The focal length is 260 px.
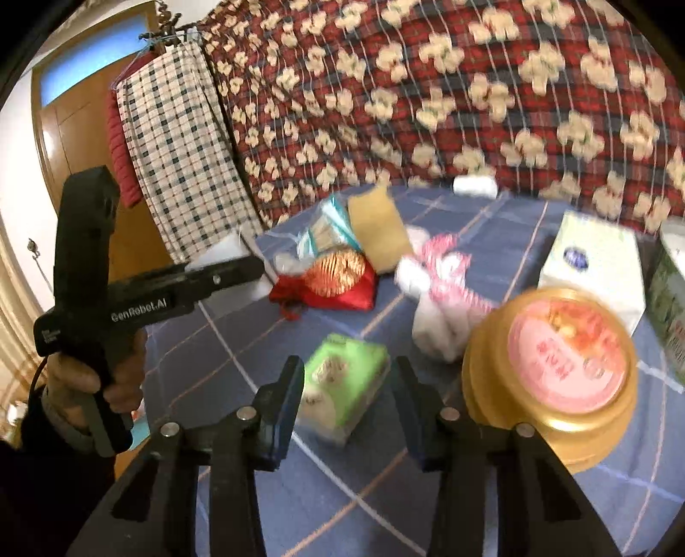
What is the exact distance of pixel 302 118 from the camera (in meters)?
0.589

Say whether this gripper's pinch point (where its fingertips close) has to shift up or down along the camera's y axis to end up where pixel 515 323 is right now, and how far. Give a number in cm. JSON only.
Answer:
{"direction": "up", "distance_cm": 2.1}

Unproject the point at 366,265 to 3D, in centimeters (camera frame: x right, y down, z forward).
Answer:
(2.0, -2.8, 25.2)

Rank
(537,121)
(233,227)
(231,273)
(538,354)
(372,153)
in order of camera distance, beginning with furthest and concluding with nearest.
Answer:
(233,227)
(372,153)
(537,121)
(231,273)
(538,354)

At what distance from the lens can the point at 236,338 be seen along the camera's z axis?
0.863 feet

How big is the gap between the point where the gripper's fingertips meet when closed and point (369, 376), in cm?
3.2

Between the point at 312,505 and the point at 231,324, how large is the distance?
0.221 m

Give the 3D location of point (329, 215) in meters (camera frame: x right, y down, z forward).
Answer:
(-0.016, -0.078, 0.249)

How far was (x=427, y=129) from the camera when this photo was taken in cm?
37.3

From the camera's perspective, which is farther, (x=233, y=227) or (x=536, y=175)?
(x=233, y=227)

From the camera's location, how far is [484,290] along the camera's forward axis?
0.220 m

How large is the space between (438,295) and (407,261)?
0.190 feet

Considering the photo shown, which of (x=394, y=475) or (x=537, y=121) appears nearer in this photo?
(x=394, y=475)

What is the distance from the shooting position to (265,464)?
6.6cm

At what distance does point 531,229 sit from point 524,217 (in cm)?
3.9

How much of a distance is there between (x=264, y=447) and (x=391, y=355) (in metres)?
0.142

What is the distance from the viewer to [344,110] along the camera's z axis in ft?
1.483

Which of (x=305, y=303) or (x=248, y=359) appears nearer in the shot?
(x=248, y=359)

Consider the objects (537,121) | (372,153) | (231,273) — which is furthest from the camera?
(372,153)

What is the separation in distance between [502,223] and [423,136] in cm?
21.8

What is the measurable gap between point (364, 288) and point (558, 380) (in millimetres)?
178

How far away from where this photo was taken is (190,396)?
0.208 meters

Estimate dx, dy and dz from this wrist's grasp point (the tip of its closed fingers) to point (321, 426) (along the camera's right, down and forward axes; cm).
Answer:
(-1.5, 3.8, 0.7)

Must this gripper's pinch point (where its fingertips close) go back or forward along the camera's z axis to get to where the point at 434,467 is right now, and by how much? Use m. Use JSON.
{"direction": "back", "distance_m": 0.066}

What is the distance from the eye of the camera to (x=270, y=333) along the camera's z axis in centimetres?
25.6

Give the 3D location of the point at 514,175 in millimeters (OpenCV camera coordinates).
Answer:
(273, -194, 329)

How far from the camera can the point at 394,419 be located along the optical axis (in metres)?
0.154
